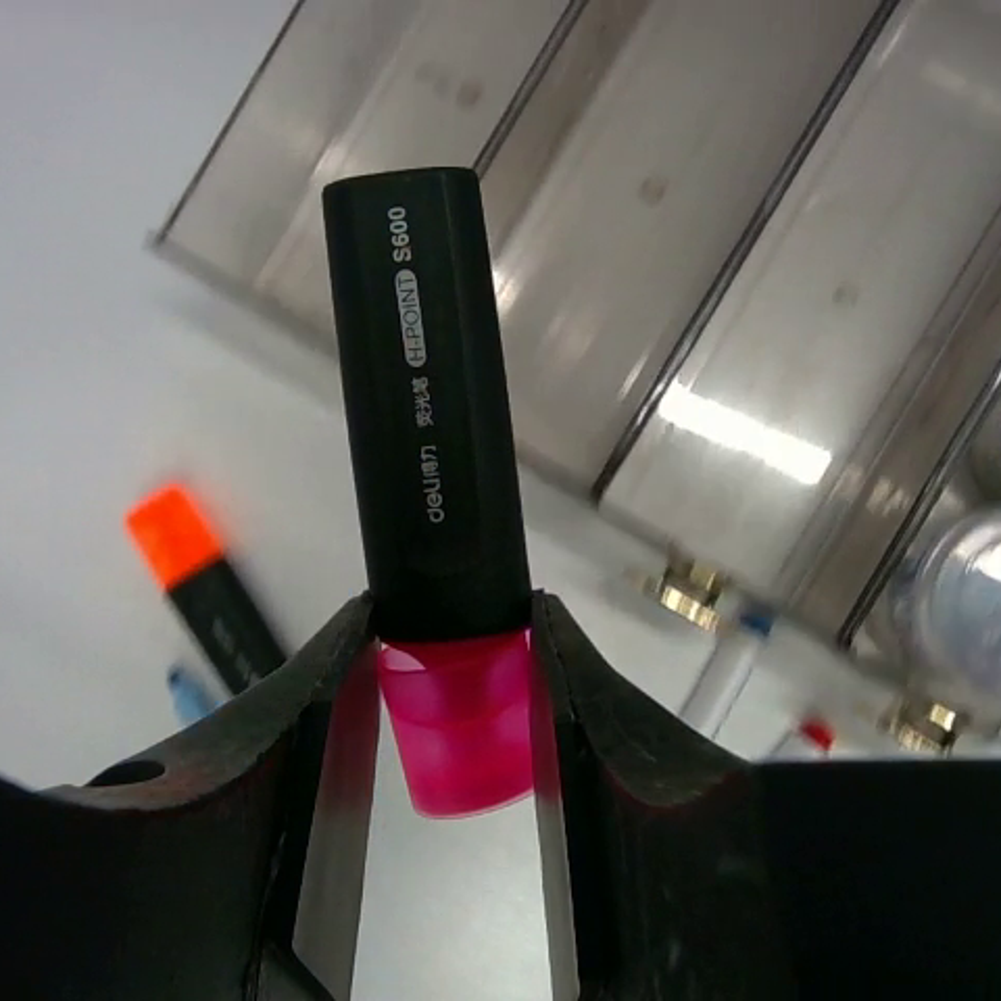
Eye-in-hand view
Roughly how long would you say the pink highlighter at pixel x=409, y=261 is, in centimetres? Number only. 10.8
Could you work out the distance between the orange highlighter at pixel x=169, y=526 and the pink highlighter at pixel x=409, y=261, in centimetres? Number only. 20.9
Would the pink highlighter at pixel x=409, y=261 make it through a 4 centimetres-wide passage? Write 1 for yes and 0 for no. 1
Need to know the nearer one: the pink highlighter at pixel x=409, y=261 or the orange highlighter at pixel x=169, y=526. pink highlighter
